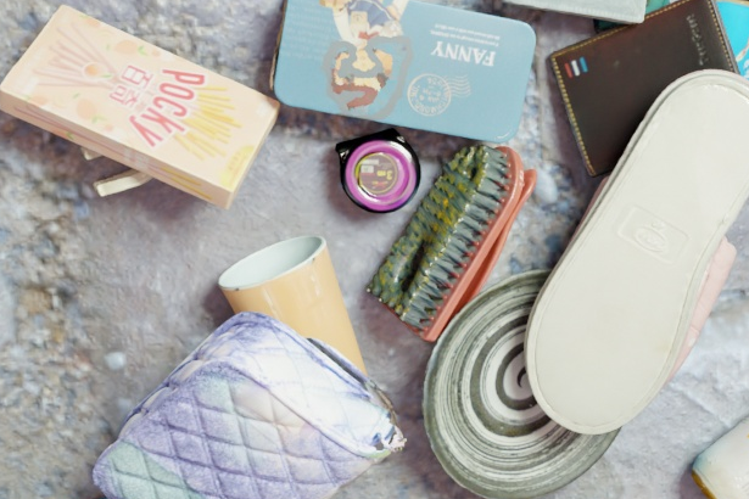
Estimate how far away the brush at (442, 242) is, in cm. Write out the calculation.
Edge pixels: (514, 149), (402, 321)
Actual span across the line of sight ~ 14.6 cm
Apparent span = sqrt((514 - 402)**2 + (321 - 149)**2) = 205 px
Focal length ~ 1120 px
Depth = focal length * actual span / apparent span = 1120 * 14.6 / 205 = 79.8 cm
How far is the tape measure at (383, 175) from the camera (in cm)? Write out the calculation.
Edge pixels: (339, 169), (420, 169)
Actual span across the line of sight ~ 5.7 cm
Apparent span = 420 - 339 = 81 px
Depth = focal length * actual span / apparent span = 1120 * 5.7 / 81 = 78.8 cm
